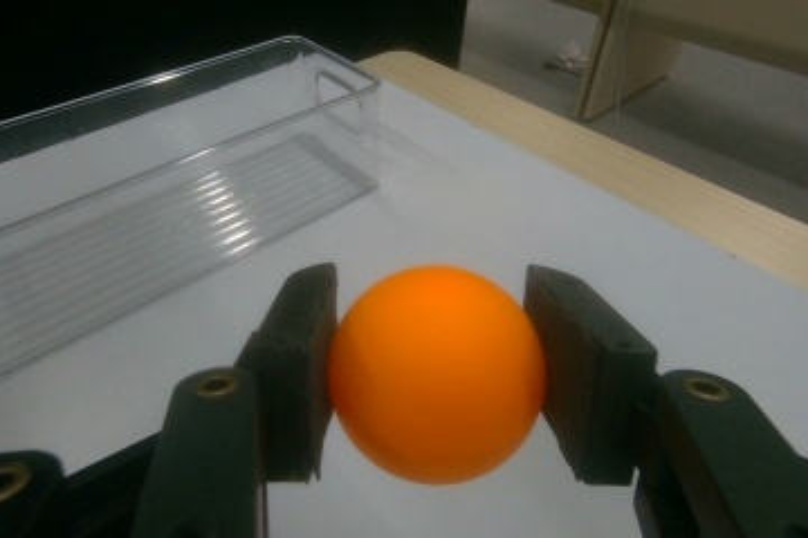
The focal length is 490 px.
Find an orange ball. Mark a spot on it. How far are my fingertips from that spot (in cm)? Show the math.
Where the fingertips would meet: at (423, 297), depth ≈ 11.2 cm
Orange ball: at (436, 355), depth ≈ 7.4 cm
Ahead = object depth - fingertip depth = 7.4 - 11.2 = -3.8 cm
Right of the fingertips ≈ -0.1 cm
Down from the fingertips ≈ 0.7 cm
Distance = sqrt(ahead^2 + right^2 + down^2) = sqrt((-3.8)^2 + (-0.1)^2 + 0.7^2) = 3.9 cm
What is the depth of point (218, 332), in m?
0.247
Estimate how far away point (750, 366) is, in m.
0.229
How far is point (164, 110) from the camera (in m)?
0.302
